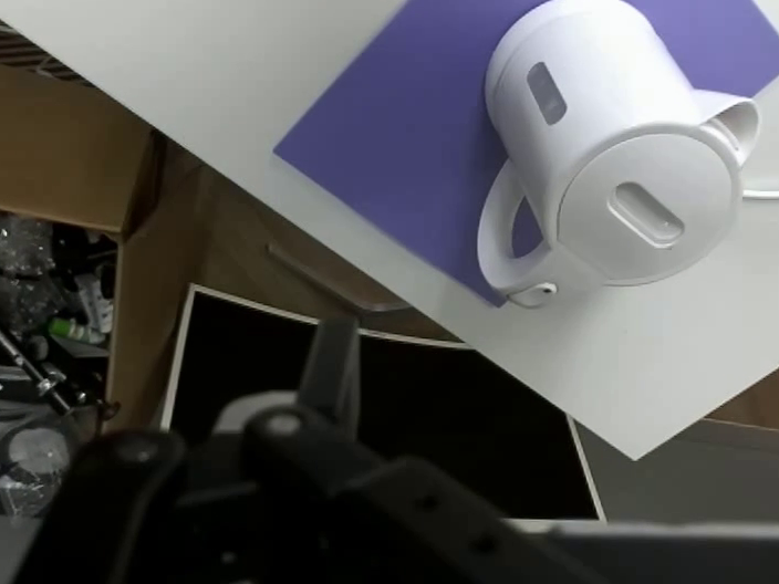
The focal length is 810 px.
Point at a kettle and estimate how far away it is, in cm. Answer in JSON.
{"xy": [627, 144], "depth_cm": 45.0}
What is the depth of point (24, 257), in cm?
107.1
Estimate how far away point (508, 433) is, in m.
1.519
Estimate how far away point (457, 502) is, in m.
0.091
